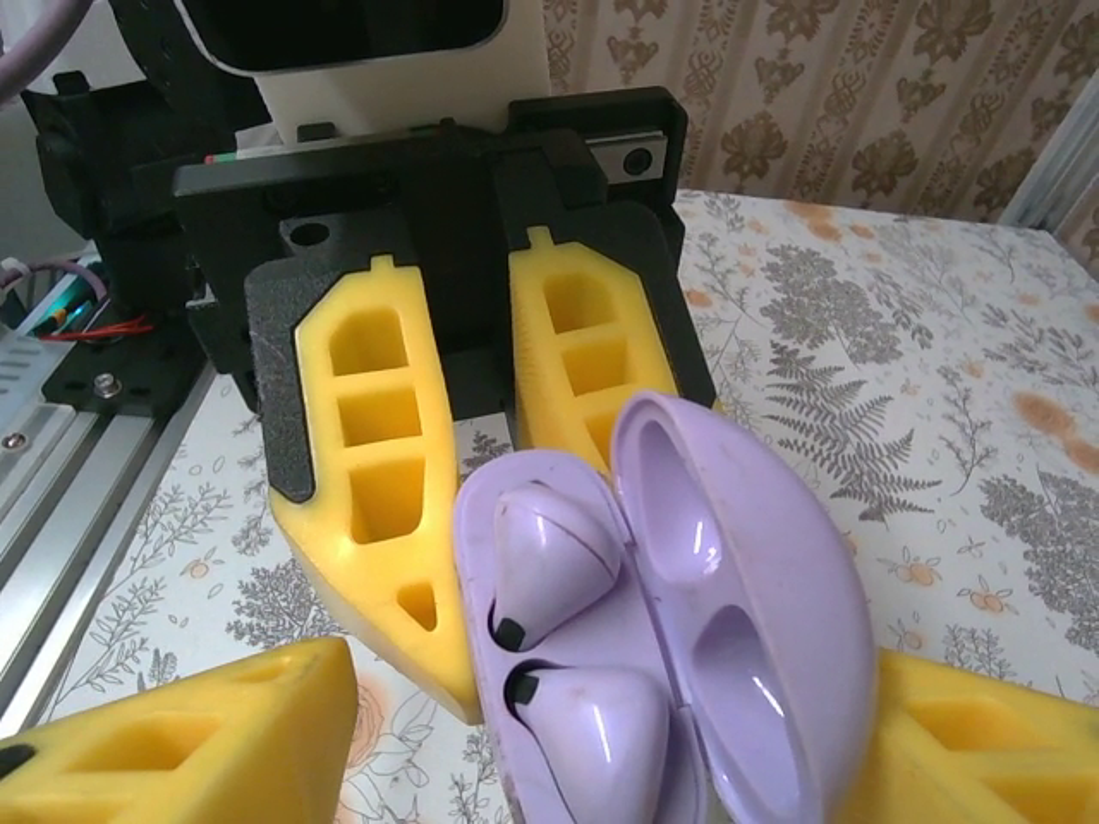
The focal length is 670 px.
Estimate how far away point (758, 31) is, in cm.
61.1
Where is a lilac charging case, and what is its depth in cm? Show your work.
Pixel: (734, 601)
Opposite edges: (473, 651), (859, 585)
Size in pixels = sqrt((859 - 473)^2 + (651 - 585)^2) = 392 px
Actual size: about 4.0 cm
Depth = focal length * actual size / size in pixels = 670 * 4.0 / 392 = 6.8 cm
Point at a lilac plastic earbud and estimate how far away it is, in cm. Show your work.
Pixel: (596, 721)
Opposite edges: (540, 745), (667, 745)
Size in pixels = 667 - 540 = 127 px
Actual size: about 1.2 cm
Depth = focal length * actual size / size in pixels = 670 * 1.2 / 127 = 6.3 cm
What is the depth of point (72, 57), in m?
0.31
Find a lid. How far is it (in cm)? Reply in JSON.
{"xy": [746, 567], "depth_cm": 6.2}
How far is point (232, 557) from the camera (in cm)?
31.7
